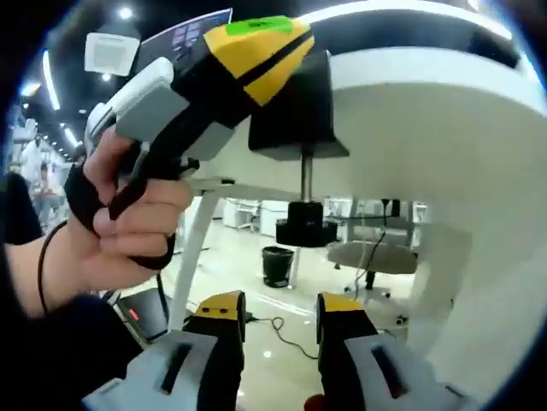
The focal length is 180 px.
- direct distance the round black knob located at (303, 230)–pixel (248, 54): 8.9 cm.
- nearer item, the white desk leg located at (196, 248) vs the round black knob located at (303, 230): The round black knob.
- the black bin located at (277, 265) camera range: 137.7 cm.
